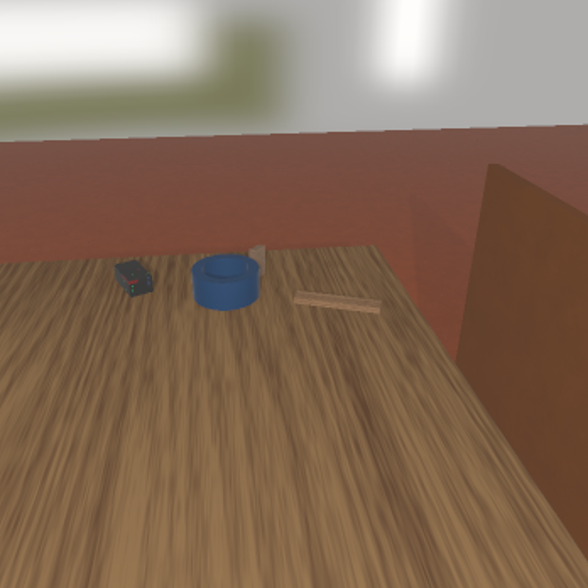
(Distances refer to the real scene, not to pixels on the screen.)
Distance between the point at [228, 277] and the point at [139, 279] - 14.9 cm
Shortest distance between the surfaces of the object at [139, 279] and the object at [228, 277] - 6.8 cm
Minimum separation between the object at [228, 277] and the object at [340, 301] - 6.0 cm
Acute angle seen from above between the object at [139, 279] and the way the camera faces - 35 deg
